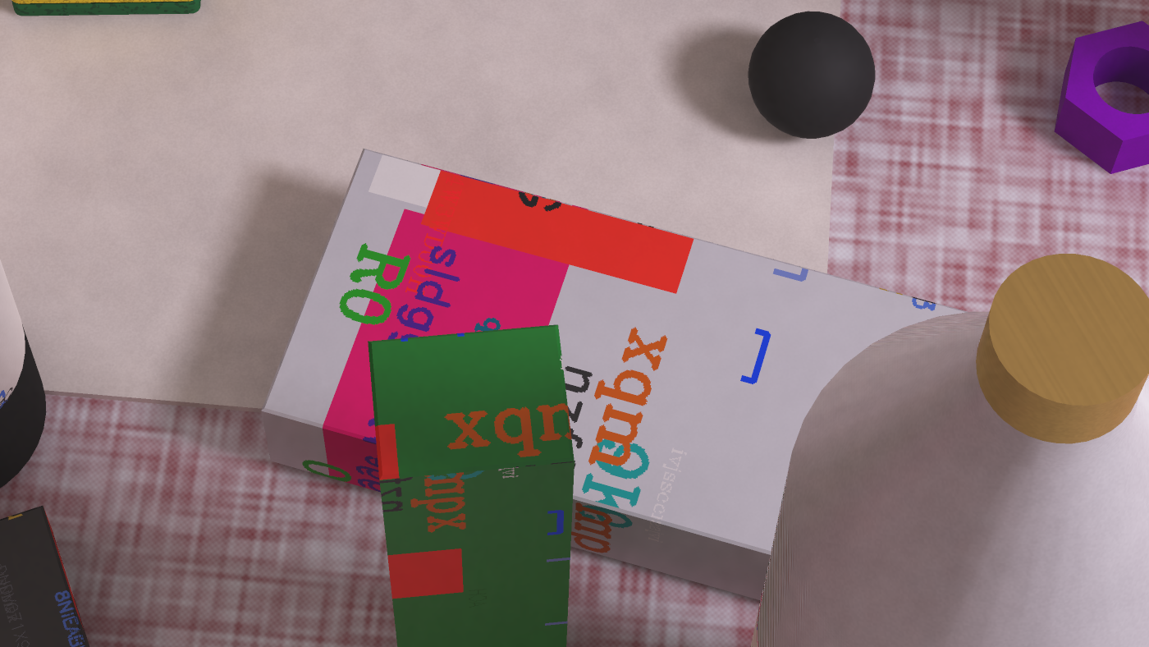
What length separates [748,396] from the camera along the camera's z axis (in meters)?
0.79

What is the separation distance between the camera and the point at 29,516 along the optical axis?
78.2cm

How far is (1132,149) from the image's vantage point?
85.8 centimetres

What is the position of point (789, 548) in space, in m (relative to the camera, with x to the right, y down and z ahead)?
(0.043, 0.045, 0.565)

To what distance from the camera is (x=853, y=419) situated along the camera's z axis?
551 millimetres

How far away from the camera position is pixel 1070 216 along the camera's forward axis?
86.2 cm

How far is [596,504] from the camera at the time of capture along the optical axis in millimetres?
774

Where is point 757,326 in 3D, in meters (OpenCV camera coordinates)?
(0.052, 0.001, 0.800)

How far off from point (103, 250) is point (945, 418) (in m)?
0.39

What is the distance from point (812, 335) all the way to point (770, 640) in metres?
0.20

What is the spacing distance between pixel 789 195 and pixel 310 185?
0.480ft

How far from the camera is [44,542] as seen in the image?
778 mm

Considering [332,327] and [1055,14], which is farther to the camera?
[1055,14]

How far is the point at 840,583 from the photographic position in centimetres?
54.8

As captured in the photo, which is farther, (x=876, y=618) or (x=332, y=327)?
(x=332, y=327)

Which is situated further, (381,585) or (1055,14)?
(1055,14)

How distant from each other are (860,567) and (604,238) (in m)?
0.28
